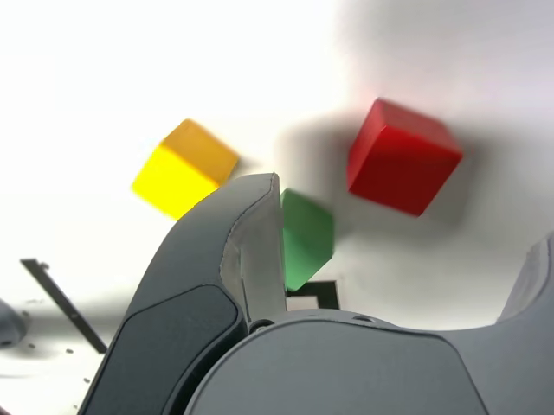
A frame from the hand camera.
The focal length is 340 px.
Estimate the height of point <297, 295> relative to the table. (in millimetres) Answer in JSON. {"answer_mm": 0}
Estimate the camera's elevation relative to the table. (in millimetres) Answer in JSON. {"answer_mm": 189}
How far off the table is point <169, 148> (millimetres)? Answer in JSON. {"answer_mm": 37}
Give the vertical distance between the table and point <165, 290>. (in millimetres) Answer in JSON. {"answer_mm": 143}
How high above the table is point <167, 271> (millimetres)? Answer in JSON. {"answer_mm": 137}
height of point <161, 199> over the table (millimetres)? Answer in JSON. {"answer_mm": 40}
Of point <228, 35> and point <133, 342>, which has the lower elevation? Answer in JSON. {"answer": "point <228, 35>"}
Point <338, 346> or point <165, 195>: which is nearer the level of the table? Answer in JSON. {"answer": "point <165, 195>"}
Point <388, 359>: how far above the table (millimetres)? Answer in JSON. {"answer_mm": 157}
